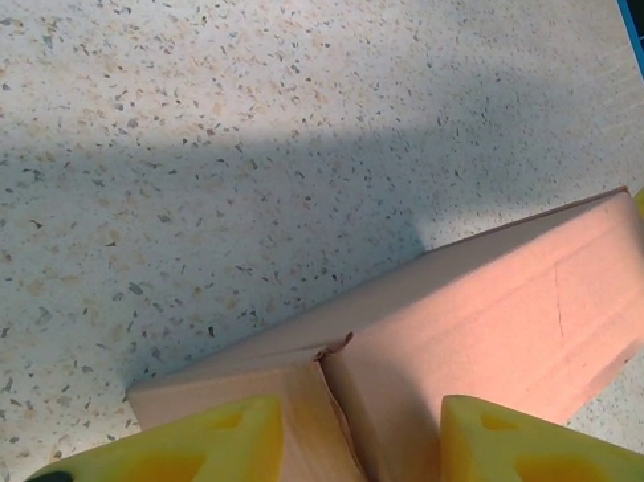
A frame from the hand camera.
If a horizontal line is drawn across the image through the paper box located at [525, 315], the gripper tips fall below it.
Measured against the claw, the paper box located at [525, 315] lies right.
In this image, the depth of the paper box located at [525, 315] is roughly 12.2 cm.
